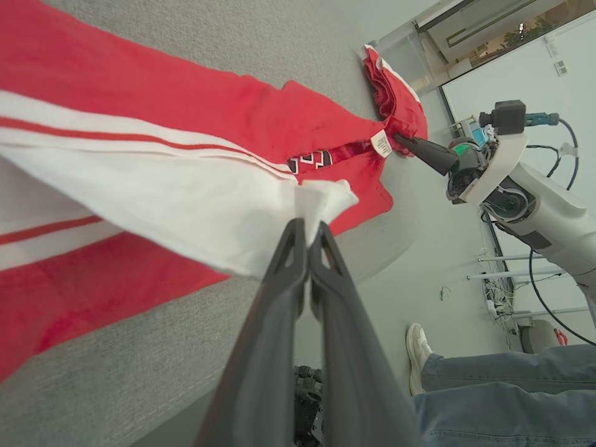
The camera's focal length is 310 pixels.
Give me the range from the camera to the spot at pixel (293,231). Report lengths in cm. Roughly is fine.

About 10 centimetres.

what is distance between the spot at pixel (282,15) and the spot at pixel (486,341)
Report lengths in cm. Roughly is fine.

About 234 centimetres.

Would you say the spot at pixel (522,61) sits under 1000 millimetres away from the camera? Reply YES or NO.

NO.

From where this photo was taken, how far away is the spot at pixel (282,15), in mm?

About 328 millimetres.

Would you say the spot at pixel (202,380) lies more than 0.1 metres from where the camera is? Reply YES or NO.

YES.

